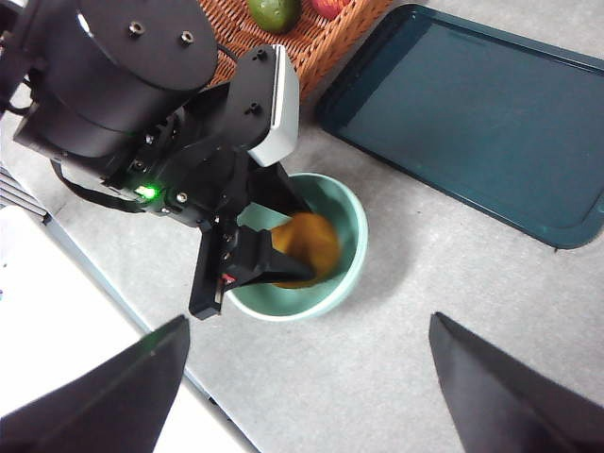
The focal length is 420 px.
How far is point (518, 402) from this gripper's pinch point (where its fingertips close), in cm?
5.8

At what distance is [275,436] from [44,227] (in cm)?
36.2

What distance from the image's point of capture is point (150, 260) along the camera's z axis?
424 mm

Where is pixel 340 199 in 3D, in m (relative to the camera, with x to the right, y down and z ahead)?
(0.024, -0.020, 0.328)

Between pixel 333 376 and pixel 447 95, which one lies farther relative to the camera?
pixel 447 95

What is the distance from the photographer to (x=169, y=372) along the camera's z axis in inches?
4.21

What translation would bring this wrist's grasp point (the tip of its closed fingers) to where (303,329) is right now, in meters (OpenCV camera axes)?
(-0.006, 0.056, 0.227)

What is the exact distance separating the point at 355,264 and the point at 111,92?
0.184 m

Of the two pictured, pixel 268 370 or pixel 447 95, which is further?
pixel 447 95

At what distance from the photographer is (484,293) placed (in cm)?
31.8

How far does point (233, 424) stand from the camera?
34.2cm

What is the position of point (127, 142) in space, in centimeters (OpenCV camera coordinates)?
(-8.9, -4.0, 20.9)

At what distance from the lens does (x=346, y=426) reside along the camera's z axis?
313 mm

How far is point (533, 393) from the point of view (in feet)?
0.258

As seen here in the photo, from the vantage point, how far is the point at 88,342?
1.344 feet

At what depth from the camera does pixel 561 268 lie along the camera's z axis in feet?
1.009

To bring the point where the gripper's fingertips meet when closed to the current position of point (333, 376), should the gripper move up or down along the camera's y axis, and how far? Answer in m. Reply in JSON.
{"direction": "down", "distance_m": 0.087}

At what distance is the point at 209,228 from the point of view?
0.261 m

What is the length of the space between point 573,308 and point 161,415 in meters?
0.291

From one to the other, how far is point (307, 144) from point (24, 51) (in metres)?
0.275

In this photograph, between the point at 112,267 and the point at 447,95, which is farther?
the point at 112,267

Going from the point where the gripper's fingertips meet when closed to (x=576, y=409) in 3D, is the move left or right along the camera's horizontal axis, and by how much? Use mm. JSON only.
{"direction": "right", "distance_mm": 45}

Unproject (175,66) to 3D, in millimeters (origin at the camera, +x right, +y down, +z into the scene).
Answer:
(-56, -66, 178)

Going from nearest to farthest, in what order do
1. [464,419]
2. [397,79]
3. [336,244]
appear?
[464,419] → [336,244] → [397,79]

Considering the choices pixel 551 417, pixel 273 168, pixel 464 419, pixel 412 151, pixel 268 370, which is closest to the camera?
pixel 551 417

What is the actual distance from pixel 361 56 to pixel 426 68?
6.8 cm

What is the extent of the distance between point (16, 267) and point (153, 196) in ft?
1.145
